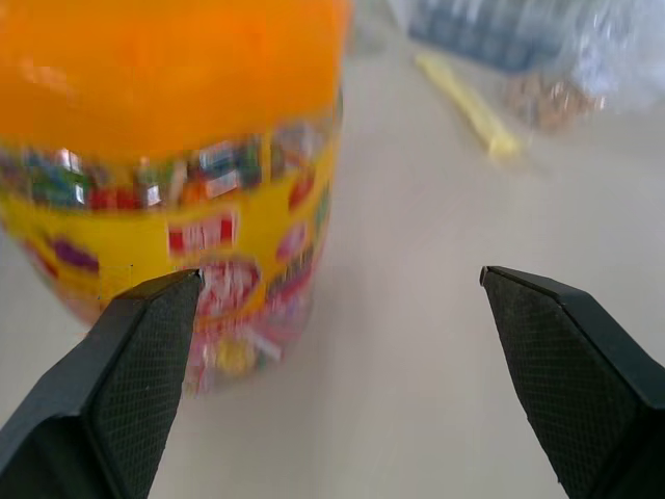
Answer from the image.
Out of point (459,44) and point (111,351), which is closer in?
point (111,351)
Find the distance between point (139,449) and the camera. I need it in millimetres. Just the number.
66
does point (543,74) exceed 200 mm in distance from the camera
Yes
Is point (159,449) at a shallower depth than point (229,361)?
Yes
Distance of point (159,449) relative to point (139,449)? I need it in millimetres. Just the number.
8
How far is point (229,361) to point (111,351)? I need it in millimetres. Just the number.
155
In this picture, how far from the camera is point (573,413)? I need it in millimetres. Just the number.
68
